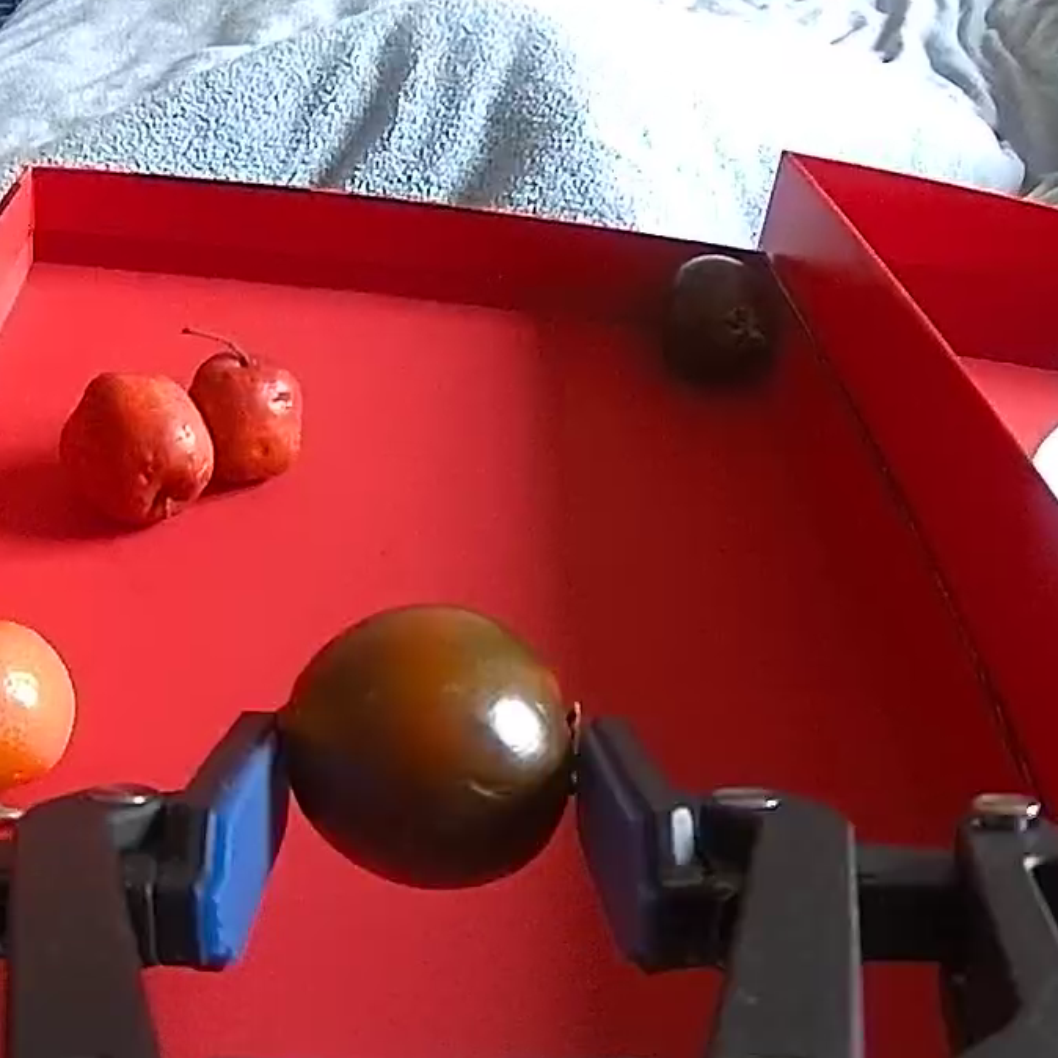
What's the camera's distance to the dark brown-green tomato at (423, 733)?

5.2 inches.

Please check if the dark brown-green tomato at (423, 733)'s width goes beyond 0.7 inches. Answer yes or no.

Yes.

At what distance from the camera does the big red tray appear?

11.4 inches.

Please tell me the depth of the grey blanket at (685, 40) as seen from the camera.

19.3 inches.

